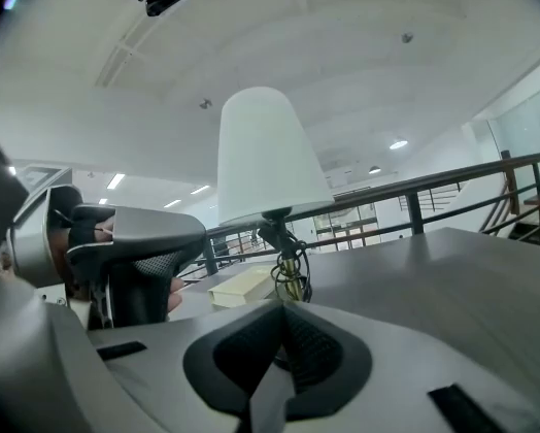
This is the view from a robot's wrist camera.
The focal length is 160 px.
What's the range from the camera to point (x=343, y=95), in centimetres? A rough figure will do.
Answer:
It's roughly 264 centimetres from the lens.
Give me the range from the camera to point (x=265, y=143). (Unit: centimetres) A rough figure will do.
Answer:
It's about 16 centimetres away.
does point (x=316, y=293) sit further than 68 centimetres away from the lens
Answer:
Nope.
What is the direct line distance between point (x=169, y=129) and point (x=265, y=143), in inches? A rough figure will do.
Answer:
I'd say 120 inches.
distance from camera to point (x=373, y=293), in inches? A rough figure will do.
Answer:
Close to 11 inches.
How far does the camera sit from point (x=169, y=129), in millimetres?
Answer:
Somewhere near 2242 millimetres.
